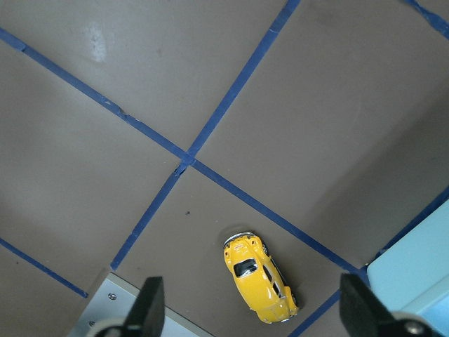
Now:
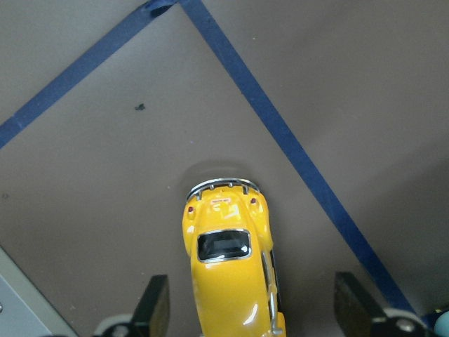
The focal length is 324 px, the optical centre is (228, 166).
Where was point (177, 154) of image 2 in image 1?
[212, 228]
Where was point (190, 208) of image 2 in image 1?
[226, 253]
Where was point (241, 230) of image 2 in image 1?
[251, 258]
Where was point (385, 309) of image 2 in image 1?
[338, 270]
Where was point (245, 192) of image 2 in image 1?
[249, 238]
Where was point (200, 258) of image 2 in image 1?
[237, 276]
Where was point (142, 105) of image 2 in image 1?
[188, 212]
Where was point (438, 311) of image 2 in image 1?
[366, 264]
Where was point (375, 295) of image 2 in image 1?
[331, 265]
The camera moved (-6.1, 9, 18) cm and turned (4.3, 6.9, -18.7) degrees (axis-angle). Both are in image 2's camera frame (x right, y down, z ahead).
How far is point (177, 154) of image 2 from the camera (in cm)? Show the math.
Same point in image 1: (212, 228)
Lens distortion: small
Corrected for the turn = (212, 228) rotated by (-4.3, -6.9, 18.7) degrees = (149, 239)
Disparity in y = 239 − 154 = 85 px
Pixels from centre = 239 − 166 = 73 px
Depth = (focal length × move down − pixels from centre × move ahead) / disparity = (324 × 9 − 73 × 18) / 85 = (2916 − 1314) / 85 = 1602 / 85 = 18.8 cm
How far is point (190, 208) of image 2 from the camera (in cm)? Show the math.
Same point in image 1: (226, 253)
Lens distortion: small
Corrected for the turn = (226, 253) rotated by (-4.3, -6.9, 18.7) degrees = (154, 269)
Disparity in y = 269 − 208 = 61 px
Pixels from centre = 269 − 166 = 103 px
Depth = (focal length × move down − pixels from centre × move ahead) / disparity = (324 × 9 − 103 × 18) / 61 = (2916 − 1854) / 61 = 1062 / 61 = 17.4 cm
